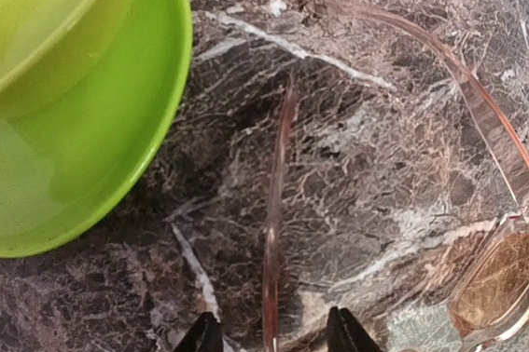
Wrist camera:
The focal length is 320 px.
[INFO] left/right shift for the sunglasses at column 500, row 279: 4.6 inches to the right
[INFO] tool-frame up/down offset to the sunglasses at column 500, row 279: 0.9 inches down
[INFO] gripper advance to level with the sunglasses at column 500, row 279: 1.1 inches
